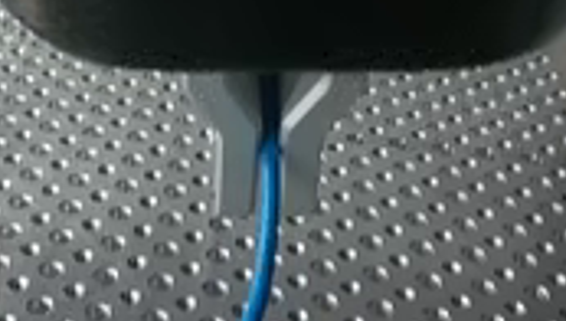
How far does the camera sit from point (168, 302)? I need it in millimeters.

Approx. 347 millimeters

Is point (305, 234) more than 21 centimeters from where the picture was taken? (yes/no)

Yes

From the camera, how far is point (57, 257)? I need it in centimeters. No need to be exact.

Approx. 36 centimeters

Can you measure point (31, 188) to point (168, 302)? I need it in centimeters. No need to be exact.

Approx. 9 centimeters

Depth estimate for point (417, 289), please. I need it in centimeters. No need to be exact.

Approx. 37 centimeters

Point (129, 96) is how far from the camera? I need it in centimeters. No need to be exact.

Approx. 47 centimeters

